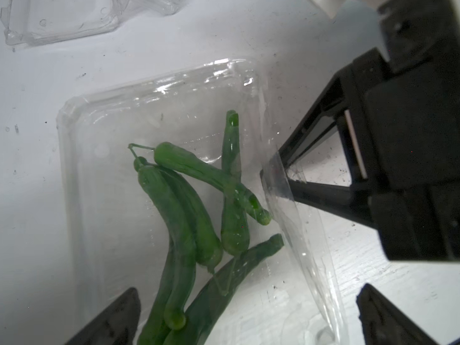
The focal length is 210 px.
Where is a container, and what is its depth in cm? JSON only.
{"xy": [42, 17], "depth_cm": 25.2}
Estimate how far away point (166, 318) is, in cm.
12.0
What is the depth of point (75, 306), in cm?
19.2
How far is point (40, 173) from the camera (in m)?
0.217
